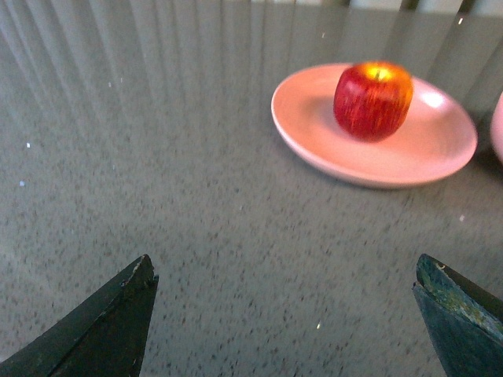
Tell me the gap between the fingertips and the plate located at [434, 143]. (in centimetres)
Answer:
28
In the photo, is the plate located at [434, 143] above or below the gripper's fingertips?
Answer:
above
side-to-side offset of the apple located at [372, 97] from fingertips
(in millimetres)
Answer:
96 right
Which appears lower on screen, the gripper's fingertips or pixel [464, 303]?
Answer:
pixel [464, 303]
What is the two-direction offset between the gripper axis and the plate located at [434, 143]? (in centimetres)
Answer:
17 right / 4 down
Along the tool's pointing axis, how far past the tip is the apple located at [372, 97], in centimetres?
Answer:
20
